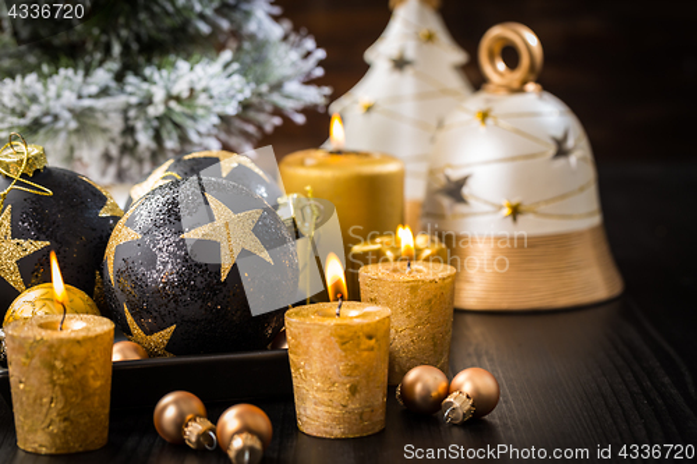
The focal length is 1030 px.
Input: What's the actual width across the black christmas bauble at x=200, y=269? Give it in cm.
Output: 7.8 centimetres
Input: Judging by the image, how wide do you think the white ceramic bell is? Give it in cm.
Output: 9.3 centimetres
Input: Give an estimate of the overall length of the white ceramic bell. Give it in cm.
Output: 15.0 centimetres
Input: Which lies at the greater depth: the white ceramic bell or the small gold bauble at x=48, y=303?
Output: The white ceramic bell
Input: What is the true length of the lit candle flame at x=57, y=280, not its size in pixels? Give it in cm.
Output: 2.1 centimetres
